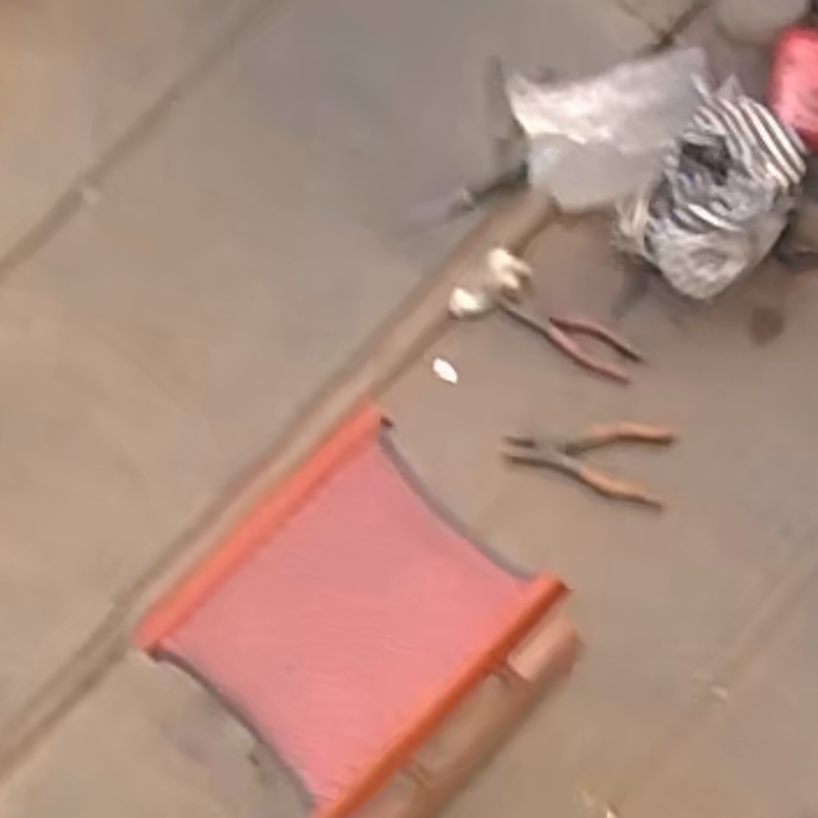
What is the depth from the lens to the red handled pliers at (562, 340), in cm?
157.5
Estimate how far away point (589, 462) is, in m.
1.520
